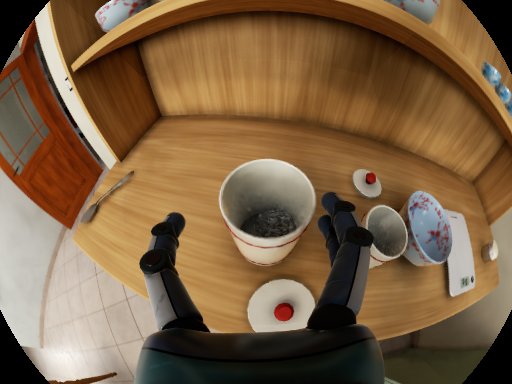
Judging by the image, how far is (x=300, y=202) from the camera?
0.632ft

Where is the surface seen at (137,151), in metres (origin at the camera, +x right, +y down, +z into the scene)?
(-0.337, -0.115, 0.391)

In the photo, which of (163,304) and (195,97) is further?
(195,97)

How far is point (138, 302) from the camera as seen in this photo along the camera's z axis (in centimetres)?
85.1

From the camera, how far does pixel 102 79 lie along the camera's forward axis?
0.727ft

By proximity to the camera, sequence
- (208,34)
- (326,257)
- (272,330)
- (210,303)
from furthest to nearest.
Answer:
(208,34)
(326,257)
(210,303)
(272,330)

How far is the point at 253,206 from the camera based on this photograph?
251mm

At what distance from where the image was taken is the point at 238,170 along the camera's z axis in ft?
0.567

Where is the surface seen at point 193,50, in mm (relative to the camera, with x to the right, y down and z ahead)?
(-156, -353, 299)

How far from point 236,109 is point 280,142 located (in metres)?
0.174

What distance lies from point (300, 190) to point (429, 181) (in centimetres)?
47.5

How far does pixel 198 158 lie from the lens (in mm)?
357

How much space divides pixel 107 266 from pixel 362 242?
38.5 cm

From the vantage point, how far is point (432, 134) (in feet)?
0.960

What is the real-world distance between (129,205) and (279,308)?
34.1 cm

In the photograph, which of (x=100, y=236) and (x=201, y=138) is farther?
(x=201, y=138)

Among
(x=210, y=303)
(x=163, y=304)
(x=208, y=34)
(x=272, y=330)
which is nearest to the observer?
(x=163, y=304)

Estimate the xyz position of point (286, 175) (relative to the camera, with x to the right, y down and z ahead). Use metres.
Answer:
(0.034, -0.018, 0.187)

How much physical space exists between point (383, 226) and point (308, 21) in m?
0.404

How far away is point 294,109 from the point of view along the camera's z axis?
15.84 inches

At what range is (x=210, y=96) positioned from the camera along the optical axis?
41.4 cm

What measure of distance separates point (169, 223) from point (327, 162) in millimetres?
332

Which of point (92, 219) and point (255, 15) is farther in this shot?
point (92, 219)
